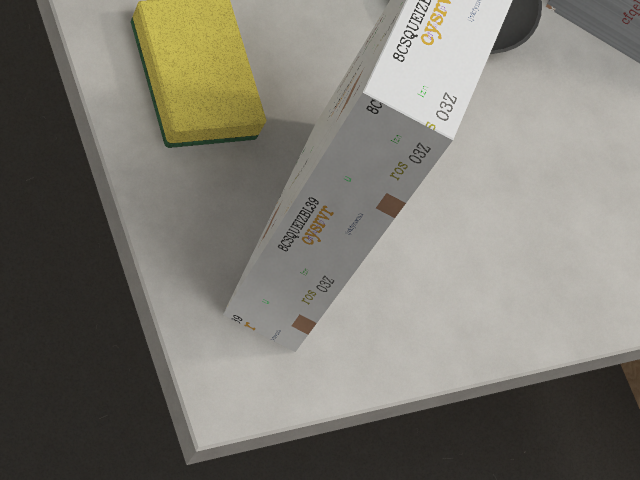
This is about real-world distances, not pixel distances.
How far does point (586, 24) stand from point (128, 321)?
0.971 meters

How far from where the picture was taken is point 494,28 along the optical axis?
3.381ft

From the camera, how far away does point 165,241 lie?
4.078ft

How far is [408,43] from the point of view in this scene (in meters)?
1.005

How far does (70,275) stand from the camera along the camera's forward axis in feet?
7.411

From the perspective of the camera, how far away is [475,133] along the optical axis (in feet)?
4.506

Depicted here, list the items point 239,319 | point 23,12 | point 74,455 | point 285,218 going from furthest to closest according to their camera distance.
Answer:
point 23,12, point 74,455, point 239,319, point 285,218

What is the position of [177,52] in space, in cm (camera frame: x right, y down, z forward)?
(-10.4, -13.7, 128.8)

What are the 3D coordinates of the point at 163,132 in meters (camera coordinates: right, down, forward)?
(-0.114, -0.078, 1.278)

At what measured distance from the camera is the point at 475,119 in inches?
54.33

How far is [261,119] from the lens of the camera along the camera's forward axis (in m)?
1.284

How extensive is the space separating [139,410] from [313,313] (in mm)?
1055

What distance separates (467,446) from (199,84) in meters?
1.150

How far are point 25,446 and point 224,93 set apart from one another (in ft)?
3.171

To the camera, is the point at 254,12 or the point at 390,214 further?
the point at 254,12

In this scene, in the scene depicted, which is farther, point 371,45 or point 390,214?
point 371,45

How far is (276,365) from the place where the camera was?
4.020 feet
